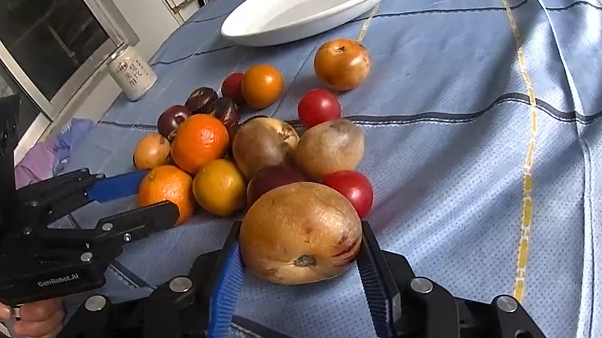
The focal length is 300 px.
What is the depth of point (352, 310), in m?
0.123
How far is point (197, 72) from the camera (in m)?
0.413
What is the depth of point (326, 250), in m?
0.100
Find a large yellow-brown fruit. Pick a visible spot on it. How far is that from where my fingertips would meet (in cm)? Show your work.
Where the fingertips would meet: pixel (305, 235), depth ≈ 12.9 cm
Large yellow-brown fruit: pixel (301, 233), depth ≈ 9.8 cm
Forward = object depth - fingertip depth = 9.8 - 12.9 = -3.1 cm
Right of the fingertips ≈ -0.1 cm
Down from the fingertips ≈ -1.0 cm
Straight-line distance = sqrt(forward^2 + right^2 + down^2) = sqrt((-3.1)^2 + (-0.1)^2 + (-1.0)^2) = 3.3 cm
